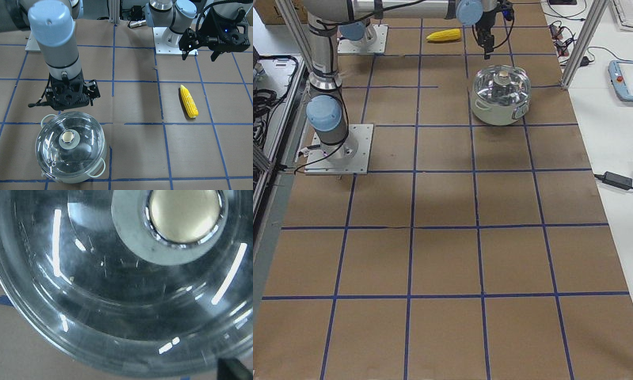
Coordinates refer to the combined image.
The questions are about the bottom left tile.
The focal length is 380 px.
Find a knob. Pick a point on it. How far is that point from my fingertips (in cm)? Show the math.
Where the fingertips would meet: at (98, 368), depth ≈ 16.0 cm
Knob: at (185, 205), depth ≈ 19.7 cm
Ahead = object depth − fingertip depth = 19.7 − 16.0 = 3.7 cm
Right of the fingertips ≈ 4.7 cm
Down from the fingertips ≈ -7.1 cm
Total distance = √(ahead² + right² + down²) = √(3.7² + 4.7² + (-7.1)²) = 9.3 cm
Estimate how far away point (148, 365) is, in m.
0.264
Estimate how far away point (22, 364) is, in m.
0.402
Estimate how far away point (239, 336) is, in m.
0.273
